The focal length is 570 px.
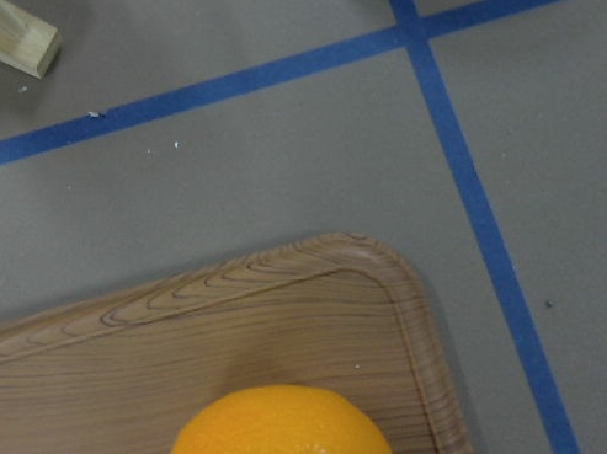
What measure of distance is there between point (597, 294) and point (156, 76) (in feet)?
0.643

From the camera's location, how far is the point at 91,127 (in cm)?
22.6

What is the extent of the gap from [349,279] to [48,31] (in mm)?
149

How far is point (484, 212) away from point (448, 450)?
9.1cm

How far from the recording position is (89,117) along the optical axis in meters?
0.226

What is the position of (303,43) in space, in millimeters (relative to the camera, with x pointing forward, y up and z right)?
(235, 76, 0)

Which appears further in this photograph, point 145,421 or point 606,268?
point 606,268

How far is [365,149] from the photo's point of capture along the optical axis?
232 millimetres

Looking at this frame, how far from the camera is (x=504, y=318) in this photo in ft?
0.747

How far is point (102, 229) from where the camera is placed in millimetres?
222

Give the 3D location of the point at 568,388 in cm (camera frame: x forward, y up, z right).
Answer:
(22.6, -6.2, 10.1)

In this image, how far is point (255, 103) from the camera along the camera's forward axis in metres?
0.231

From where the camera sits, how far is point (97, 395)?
0.201 meters

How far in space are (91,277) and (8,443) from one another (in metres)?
0.064

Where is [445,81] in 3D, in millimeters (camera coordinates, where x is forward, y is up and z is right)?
(237, 60, 58)

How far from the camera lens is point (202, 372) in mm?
205

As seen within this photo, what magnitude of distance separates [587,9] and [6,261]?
10.23 inches

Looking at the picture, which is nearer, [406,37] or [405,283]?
[405,283]

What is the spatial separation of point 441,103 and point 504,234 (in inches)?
2.29

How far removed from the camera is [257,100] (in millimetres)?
231
